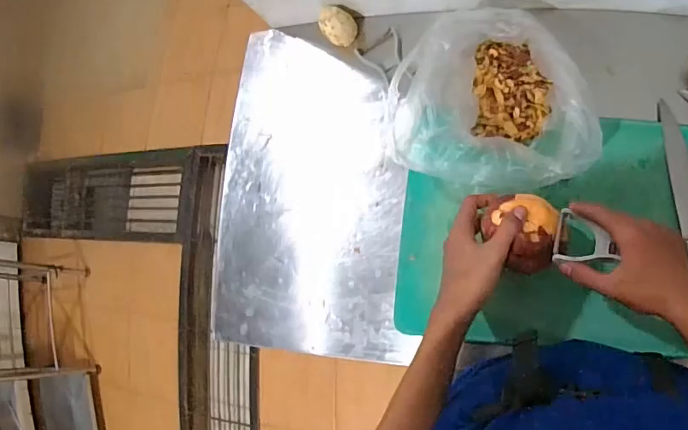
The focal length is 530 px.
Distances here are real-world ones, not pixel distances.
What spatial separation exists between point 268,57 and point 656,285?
66.0 centimetres

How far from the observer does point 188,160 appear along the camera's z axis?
75.68 inches

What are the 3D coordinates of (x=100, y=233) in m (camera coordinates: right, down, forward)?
(-1.109, 0.066, 2.178)

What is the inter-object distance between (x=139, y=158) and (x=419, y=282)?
180.1 cm

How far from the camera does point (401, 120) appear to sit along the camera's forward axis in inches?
23.71

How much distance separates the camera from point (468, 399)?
1.515 feet

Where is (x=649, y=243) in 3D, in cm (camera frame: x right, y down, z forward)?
(30.4, 2.8, 46.2)

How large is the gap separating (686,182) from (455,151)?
0.296m

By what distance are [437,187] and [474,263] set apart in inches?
7.16

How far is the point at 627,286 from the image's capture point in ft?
1.499

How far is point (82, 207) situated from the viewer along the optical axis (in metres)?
2.283

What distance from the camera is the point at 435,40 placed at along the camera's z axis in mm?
595

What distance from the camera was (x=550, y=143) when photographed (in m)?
0.612

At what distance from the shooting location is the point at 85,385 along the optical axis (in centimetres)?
185.8

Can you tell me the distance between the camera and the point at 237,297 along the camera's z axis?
0.783m

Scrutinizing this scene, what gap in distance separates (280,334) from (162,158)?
1529 millimetres

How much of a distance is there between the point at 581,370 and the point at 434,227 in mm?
294

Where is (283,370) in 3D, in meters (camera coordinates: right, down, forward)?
(-0.204, 0.482, 1.603)
